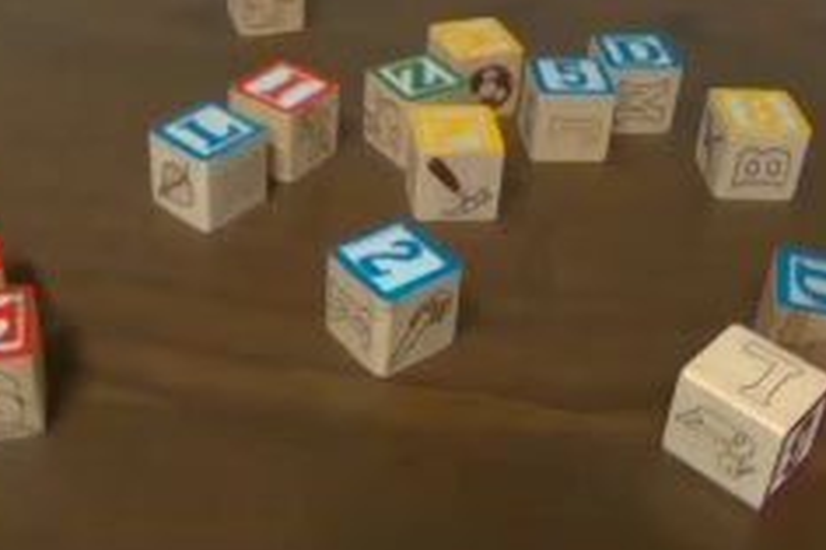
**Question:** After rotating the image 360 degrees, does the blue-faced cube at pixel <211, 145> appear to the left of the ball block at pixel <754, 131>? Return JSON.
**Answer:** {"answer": "yes"}

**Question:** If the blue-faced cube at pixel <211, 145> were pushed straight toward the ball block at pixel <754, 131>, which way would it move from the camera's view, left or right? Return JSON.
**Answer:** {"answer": "right"}

